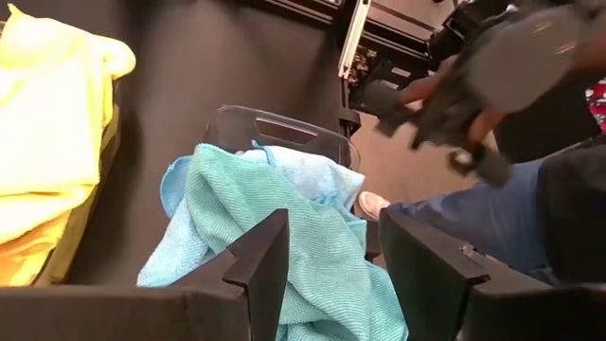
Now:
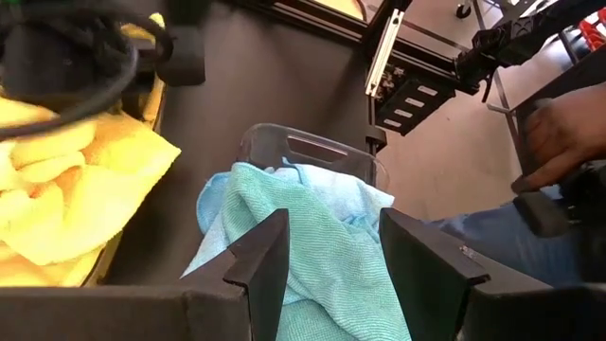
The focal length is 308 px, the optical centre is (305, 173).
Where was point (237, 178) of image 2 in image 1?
[199, 159]
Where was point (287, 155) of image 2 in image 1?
[256, 138]
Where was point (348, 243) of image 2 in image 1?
[314, 219]
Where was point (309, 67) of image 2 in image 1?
[279, 50]
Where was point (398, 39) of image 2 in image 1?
[370, 21]
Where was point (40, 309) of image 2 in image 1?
on the gripper
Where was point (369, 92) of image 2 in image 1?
[342, 74]
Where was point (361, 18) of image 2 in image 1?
[332, 0]
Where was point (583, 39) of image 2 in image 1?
hidden
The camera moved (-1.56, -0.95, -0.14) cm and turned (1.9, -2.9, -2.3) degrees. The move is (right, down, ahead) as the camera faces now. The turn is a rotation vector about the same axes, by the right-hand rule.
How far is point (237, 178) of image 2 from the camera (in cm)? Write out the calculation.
In image 1: (199, 159)
Lens distortion: small
Corrected for the turn = (199, 159) rotated by (-1.9, 2.9, 2.3) degrees = (217, 166)
Shift in x = 217 - 237 = -20 px
Pixels from centre = 217 - 305 = -88 px
Depth = (focal length · move right - pixels from centre · move ahead) / shift = (308 · (-1.56) - (-88) · (-0.14)) / (-20) = (-480.48 - 12.32) / (-20) = -492.8 / (-20) = 24.6 cm
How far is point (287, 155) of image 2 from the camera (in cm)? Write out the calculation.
In image 1: (256, 138)
Lens distortion: small
Corrected for the turn = (256, 138) rotated by (-1.9, 2.9, 2.3) degrees = (273, 147)
Shift in x = 273 - 287 = -14 px
Pixels from centre = 273 - 305 = -32 px
Depth = (focal length · move right - pixels from centre · move ahead) / shift = (308 · (-1.56) - (-32) · (-0.14)) / (-14) = (-480.48 - 4.48) / (-14) = -484.96 / (-14) = 34.6 cm
